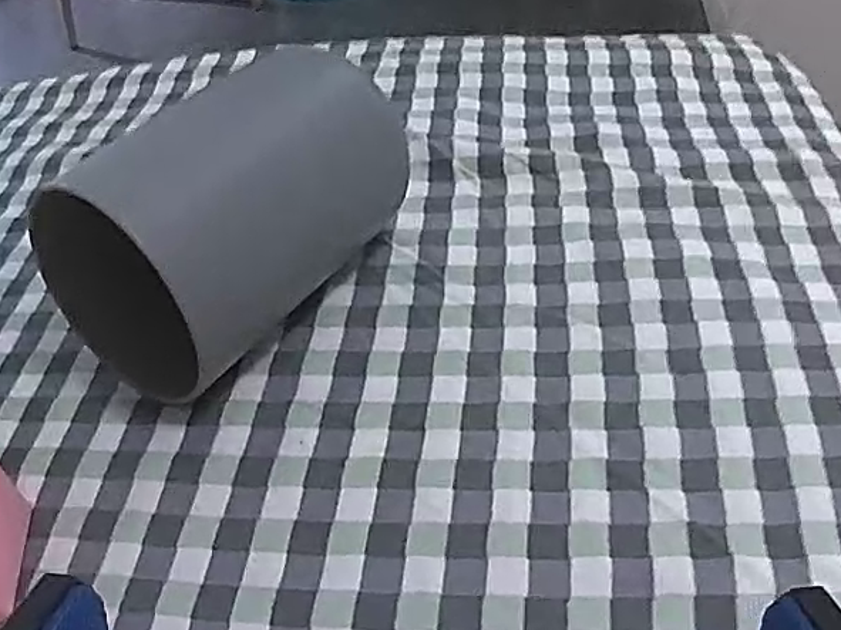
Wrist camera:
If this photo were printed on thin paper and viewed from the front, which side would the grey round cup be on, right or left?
left
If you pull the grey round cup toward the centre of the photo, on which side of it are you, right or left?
right
